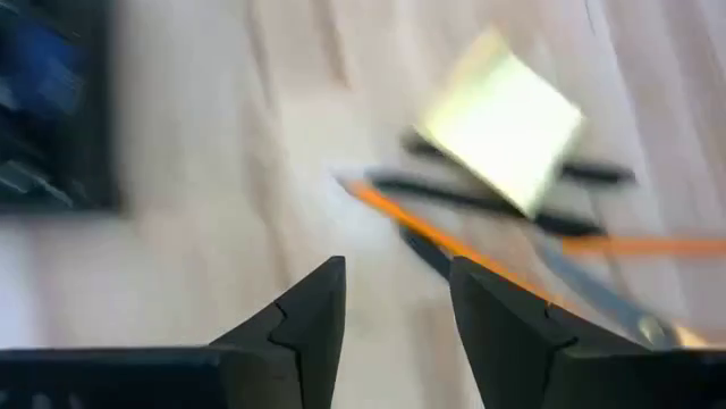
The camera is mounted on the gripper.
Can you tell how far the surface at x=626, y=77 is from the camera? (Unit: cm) 24.0
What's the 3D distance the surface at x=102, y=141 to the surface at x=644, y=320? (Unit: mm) 330
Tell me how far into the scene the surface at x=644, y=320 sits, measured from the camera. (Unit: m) 0.228
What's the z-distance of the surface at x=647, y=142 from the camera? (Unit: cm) 23.6
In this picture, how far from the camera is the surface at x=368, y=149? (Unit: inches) 8.9
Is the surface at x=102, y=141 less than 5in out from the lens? No
